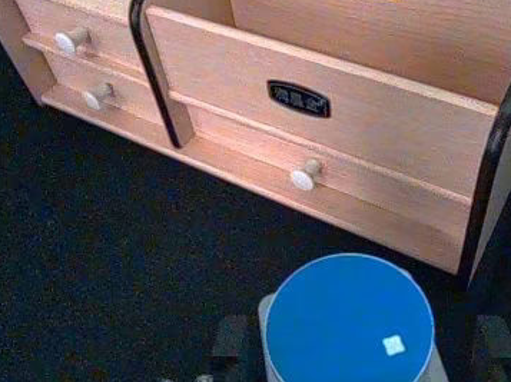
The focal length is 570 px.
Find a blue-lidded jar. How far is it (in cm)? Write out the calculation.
Position in the image: (349, 331)
Endpoints: (265, 368), (435, 346)
Apparent size = sqrt((435 - 265)^2 + (368 - 346)^2) = 171 px
Actual size ≈ 5.2 cm
Depth = focal length * actual size / apparent size = 570 * 5.2 / 171 = 17.3 cm
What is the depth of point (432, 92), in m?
0.200
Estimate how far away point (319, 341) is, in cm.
17.2
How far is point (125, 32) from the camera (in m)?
0.269
